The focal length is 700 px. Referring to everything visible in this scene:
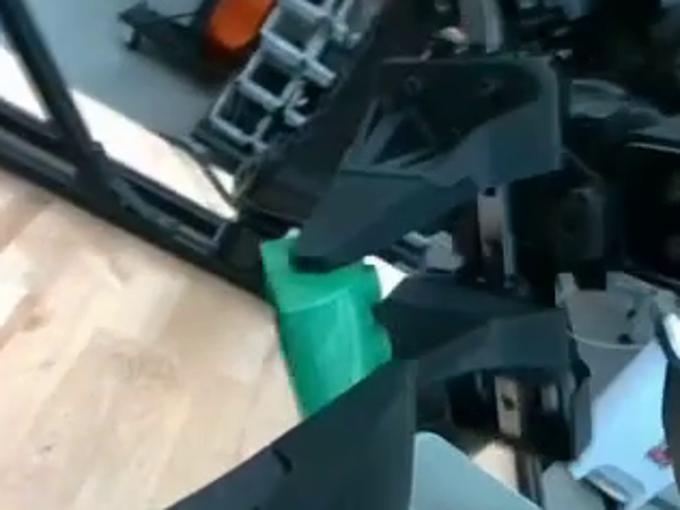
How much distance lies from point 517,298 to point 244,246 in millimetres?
532

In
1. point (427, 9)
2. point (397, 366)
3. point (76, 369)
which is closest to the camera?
point (397, 366)

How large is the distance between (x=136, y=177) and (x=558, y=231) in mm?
610

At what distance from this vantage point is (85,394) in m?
0.561

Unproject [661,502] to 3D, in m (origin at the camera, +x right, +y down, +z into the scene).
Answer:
(1.199, 0.931, 2.409)

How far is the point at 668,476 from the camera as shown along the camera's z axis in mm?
2132

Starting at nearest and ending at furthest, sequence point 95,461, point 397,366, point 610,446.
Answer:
point 397,366, point 95,461, point 610,446

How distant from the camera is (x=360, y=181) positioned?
179 mm

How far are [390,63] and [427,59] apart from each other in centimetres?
1.1

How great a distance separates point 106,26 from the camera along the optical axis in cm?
272.0

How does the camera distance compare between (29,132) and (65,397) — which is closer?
(65,397)

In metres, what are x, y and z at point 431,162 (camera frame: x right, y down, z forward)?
(0.024, -0.024, 0.181)

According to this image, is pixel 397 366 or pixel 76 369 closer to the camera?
pixel 397 366

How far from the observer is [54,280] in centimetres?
62.9

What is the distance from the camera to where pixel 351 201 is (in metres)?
0.174

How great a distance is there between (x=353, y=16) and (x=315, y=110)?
1.665m

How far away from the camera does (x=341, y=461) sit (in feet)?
0.234

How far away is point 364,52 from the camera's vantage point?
59.2cm

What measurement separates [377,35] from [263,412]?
1.107 ft

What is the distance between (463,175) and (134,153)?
0.682 metres

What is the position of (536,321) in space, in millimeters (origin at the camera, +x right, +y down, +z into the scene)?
(59, 20, 202)

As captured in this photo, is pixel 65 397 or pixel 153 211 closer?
pixel 65 397

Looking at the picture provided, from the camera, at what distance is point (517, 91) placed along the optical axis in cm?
18.4
